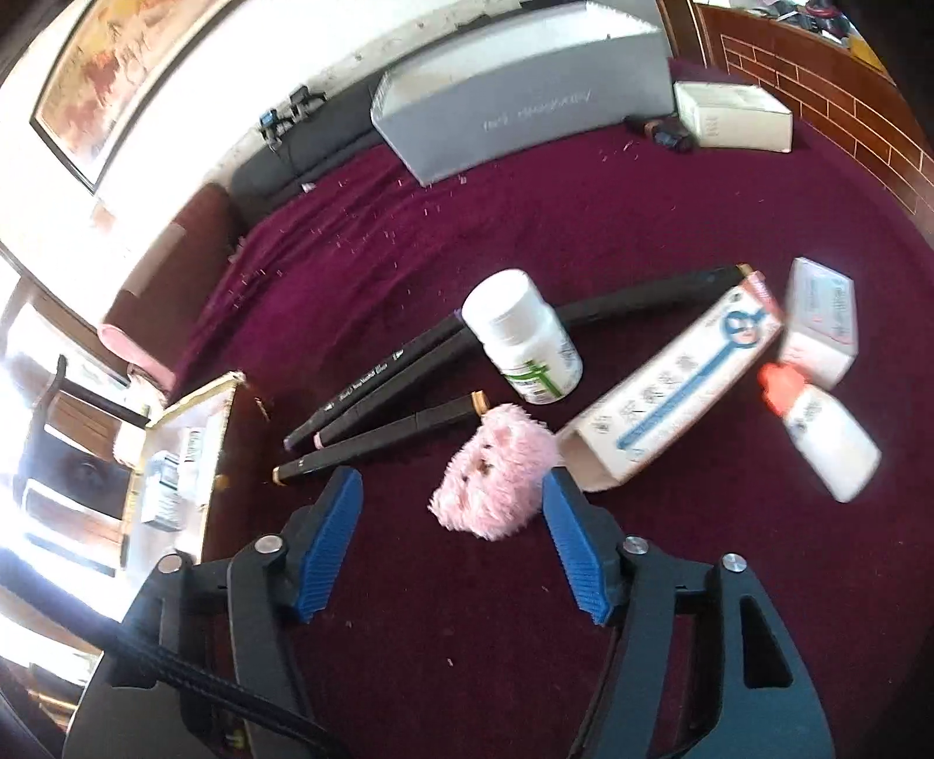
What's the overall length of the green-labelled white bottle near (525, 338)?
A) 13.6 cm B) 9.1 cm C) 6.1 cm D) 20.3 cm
C
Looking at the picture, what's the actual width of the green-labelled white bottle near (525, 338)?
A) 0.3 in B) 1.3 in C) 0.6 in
B
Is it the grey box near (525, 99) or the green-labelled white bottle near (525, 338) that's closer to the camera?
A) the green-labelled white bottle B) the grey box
A
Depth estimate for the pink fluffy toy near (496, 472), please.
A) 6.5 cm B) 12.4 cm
B
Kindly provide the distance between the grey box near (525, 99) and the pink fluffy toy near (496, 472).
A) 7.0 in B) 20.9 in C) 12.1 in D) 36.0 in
C
